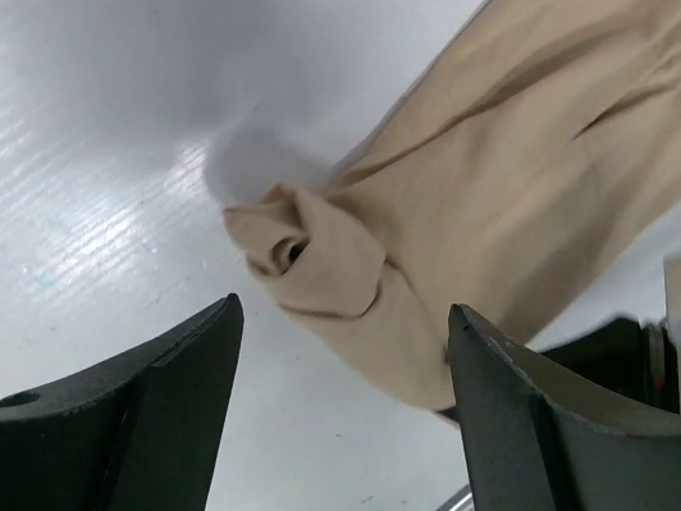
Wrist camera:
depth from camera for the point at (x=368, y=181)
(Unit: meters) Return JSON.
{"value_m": 0.23}
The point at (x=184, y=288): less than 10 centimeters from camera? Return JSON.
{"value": false}
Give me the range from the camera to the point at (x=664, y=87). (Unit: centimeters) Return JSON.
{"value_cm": 27}
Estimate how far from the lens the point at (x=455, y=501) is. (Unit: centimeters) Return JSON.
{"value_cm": 42}
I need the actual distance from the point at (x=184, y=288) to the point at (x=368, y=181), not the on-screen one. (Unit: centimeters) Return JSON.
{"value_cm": 9}
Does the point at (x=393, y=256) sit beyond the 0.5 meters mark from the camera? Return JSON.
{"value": false}
